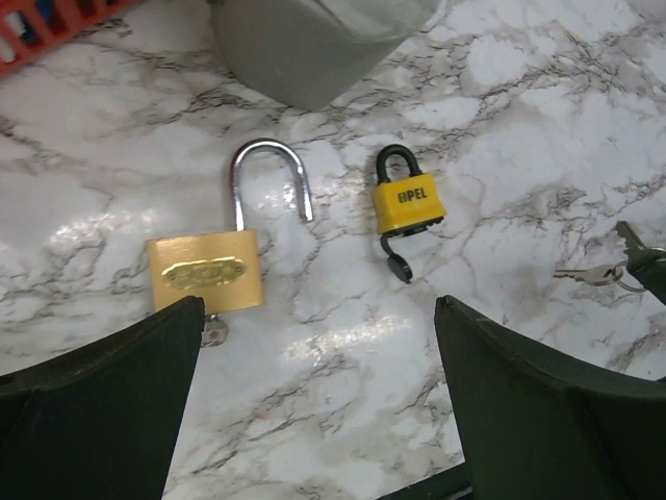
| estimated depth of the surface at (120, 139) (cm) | 24.9 |
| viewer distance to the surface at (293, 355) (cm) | 28.9 |
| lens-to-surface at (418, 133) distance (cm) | 32.5 |
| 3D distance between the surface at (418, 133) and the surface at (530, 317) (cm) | 19.2 |
